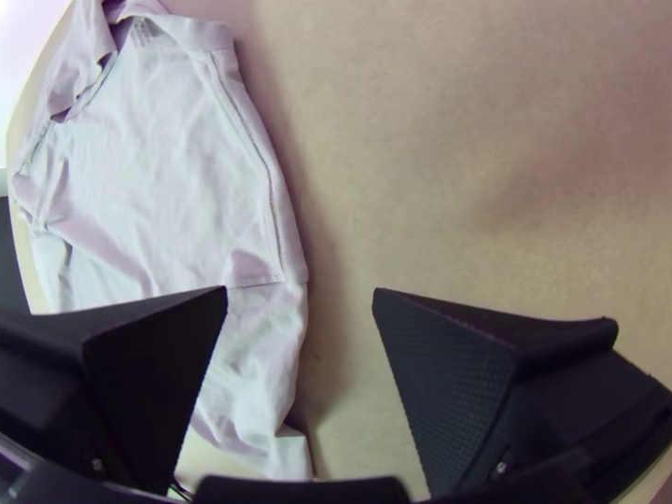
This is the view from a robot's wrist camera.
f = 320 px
### In this picture, how far from the camera is the surface at 534,63 in cm?
~10.0 centimeters

### Farther one, the surface at 204,156 or the surface at 127,120?
the surface at 127,120

### The surface at 483,354 or the surface at 402,257: which one is nearer the camera?
the surface at 483,354

